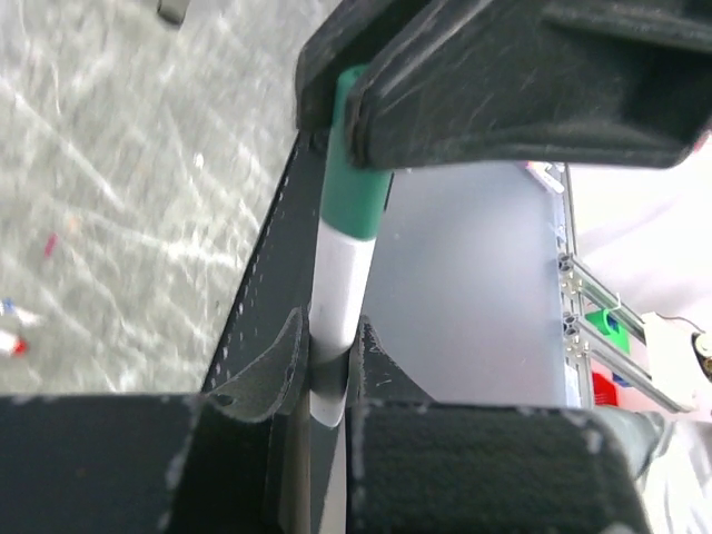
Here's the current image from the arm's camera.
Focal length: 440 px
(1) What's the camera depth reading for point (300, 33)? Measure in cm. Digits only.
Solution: 51.7
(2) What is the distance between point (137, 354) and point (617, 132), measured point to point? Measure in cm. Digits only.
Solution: 30.3
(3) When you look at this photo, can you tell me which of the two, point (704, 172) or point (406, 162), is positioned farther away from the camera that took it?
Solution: point (704, 172)
